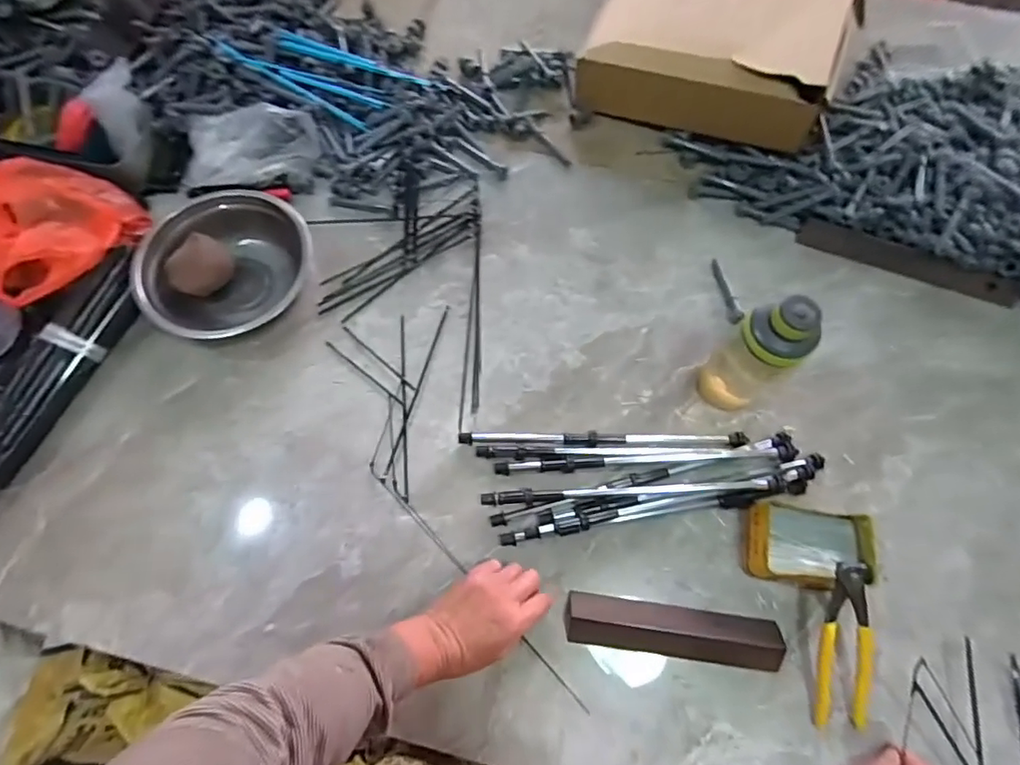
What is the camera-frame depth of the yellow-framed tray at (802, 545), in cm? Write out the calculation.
Opposite edges: (741, 537), (877, 558)
Actual span across the line of sight ≈ 14.8 cm
Span in pixels = √((877 − 741)² + (558 − 537)²) = 138 px
Focal length ≈ 550 px
Depth = focal length × actual span / span in pixels = 550 × 14.8 / 138 = 59.0 cm
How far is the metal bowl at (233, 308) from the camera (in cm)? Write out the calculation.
Opposite edges: (130, 263), (310, 262)
Actual span across the line of sight ≈ 22.6 cm
Span in pixels = √((310 − 130)² + (263 − 262)²) = 180 px
Depth = focal length × actual span / span in pixels = 550 × 22.6 / 180 = 69.1 cm
